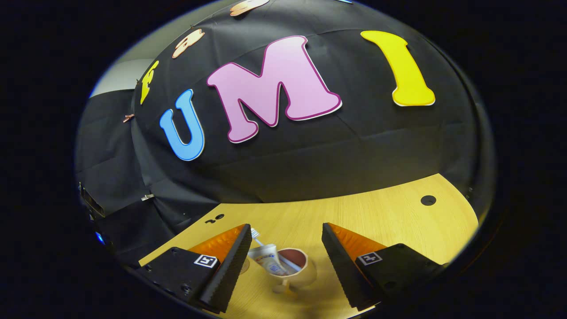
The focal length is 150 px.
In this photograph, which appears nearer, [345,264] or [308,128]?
[345,264]

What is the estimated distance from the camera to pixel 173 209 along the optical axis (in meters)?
0.716

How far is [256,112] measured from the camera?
1.258 ft

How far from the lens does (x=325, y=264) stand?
0.227 meters

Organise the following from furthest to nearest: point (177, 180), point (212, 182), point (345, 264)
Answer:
point (177, 180) > point (212, 182) > point (345, 264)

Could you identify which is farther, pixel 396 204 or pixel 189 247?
pixel 189 247

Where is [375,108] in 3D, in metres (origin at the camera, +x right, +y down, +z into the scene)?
(0.244, -0.167, 0.293)

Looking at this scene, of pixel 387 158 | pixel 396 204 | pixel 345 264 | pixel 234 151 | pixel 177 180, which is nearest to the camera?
pixel 345 264

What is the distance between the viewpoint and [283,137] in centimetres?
40.7

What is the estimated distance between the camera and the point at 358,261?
0.060 m

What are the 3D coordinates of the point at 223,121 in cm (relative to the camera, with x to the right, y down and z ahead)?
(-20.0, -15.8, 42.4)

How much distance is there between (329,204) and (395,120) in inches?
14.61

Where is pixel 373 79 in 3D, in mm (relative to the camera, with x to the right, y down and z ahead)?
(235, -251, 252)

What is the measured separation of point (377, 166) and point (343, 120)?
0.194 meters

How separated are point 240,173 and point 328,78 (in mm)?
470

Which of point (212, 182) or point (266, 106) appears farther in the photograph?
point (212, 182)

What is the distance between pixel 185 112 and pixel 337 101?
1.793 ft

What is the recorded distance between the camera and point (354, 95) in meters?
0.296

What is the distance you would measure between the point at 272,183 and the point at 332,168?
227 millimetres

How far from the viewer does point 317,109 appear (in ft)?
1.119

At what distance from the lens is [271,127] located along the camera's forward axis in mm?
398

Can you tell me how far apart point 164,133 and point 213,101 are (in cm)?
40.0

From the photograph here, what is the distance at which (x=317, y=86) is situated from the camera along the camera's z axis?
1.011ft
